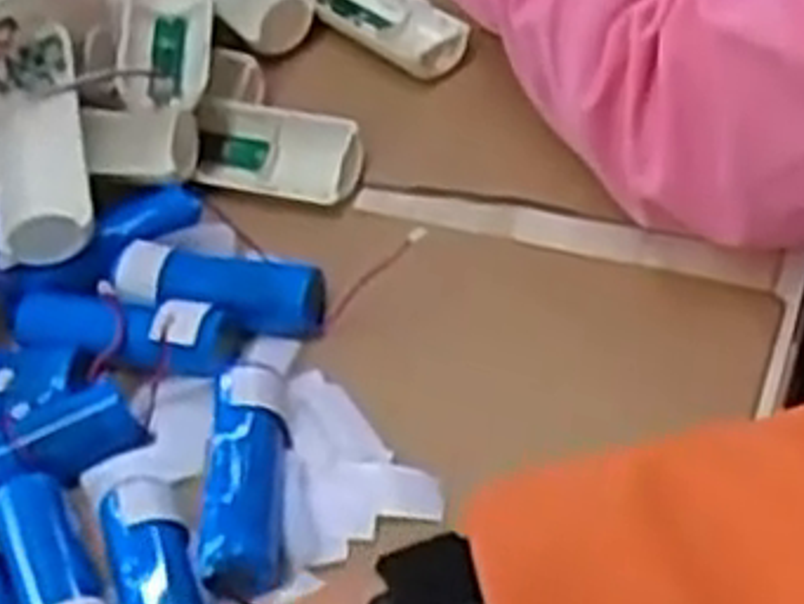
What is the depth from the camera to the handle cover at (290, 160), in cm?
55.8
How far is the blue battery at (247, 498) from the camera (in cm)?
44.3
